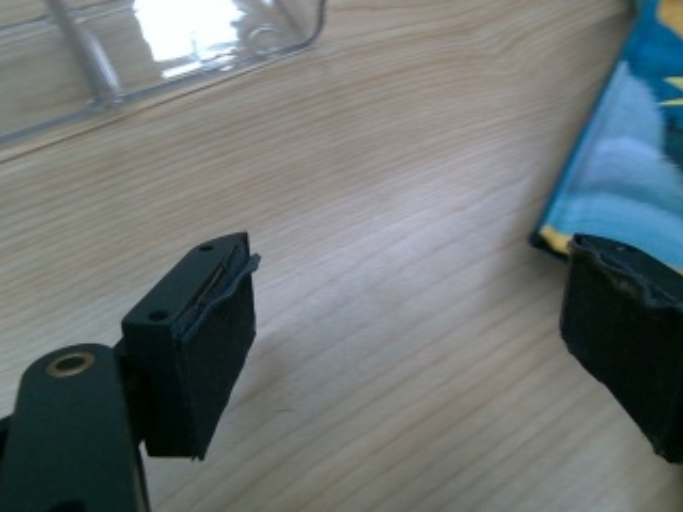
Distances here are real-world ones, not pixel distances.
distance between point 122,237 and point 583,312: 125 mm
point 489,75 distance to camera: 178 mm
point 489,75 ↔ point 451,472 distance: 143 mm
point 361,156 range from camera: 158 mm
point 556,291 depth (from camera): 145 mm
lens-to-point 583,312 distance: 88 mm
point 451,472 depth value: 121 mm
